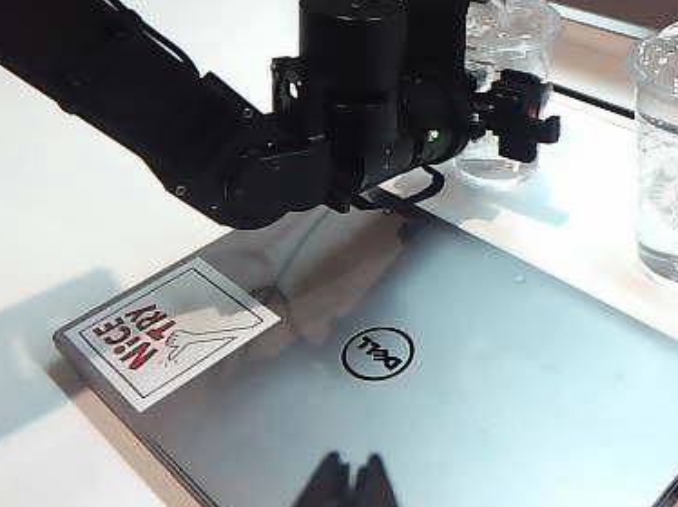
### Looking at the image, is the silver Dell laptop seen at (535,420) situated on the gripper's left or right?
Right.

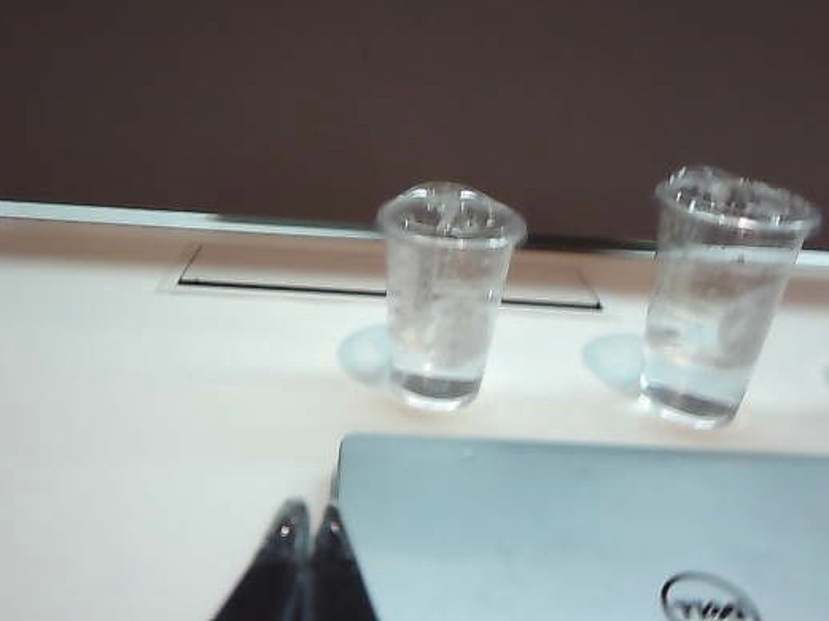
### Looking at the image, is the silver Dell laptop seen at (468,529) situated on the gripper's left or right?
Right.

